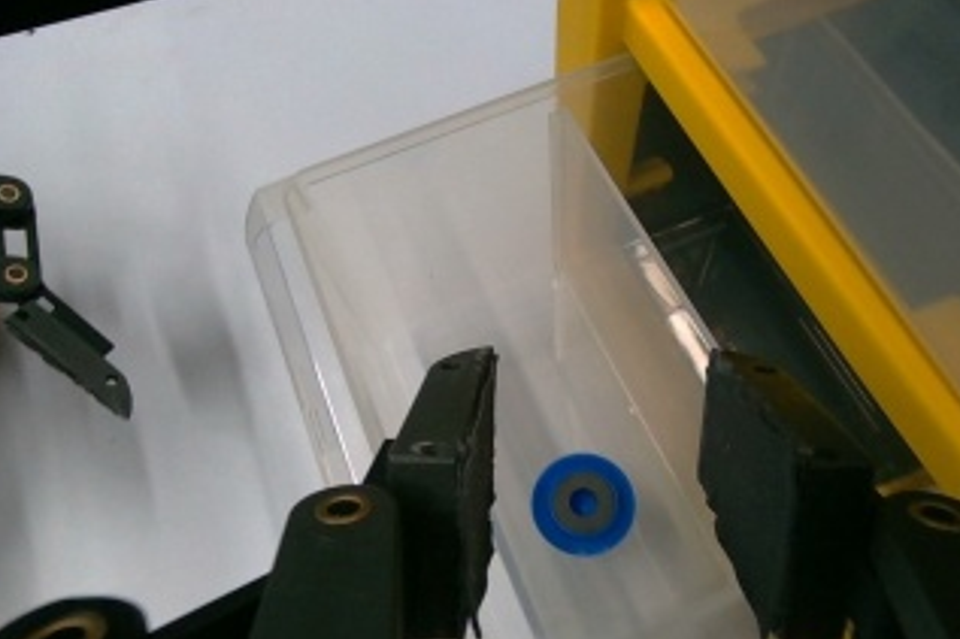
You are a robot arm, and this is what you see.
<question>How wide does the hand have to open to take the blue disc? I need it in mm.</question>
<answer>28</answer>
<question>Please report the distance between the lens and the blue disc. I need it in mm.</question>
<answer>192</answer>
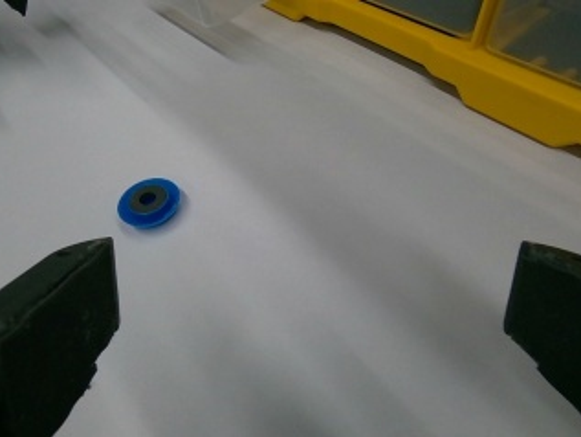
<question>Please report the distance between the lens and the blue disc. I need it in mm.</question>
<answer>181</answer>
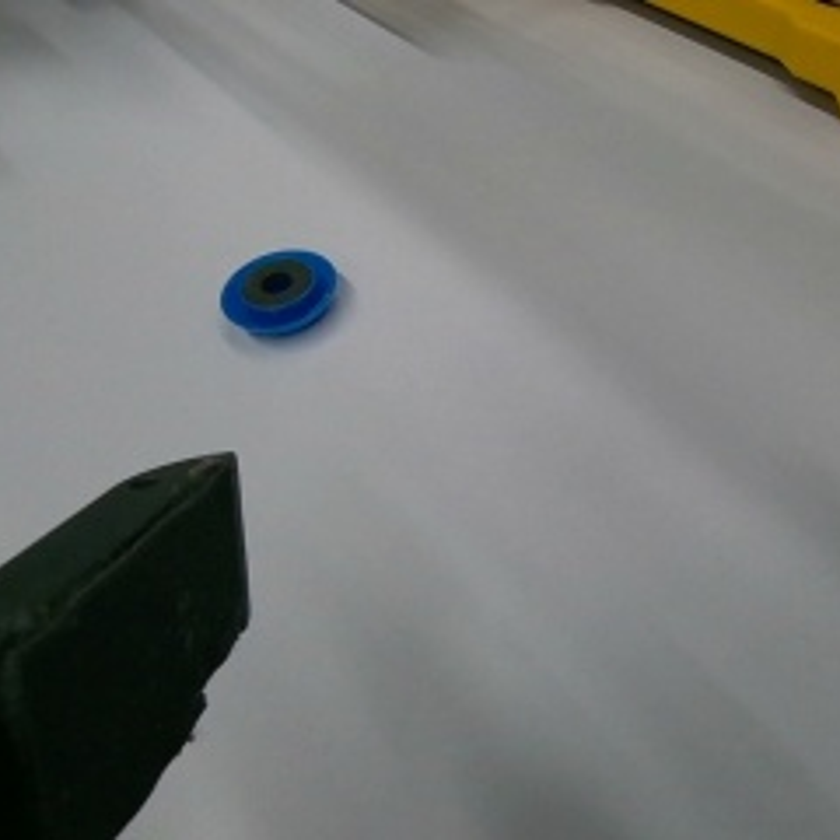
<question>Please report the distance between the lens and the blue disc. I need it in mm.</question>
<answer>195</answer>
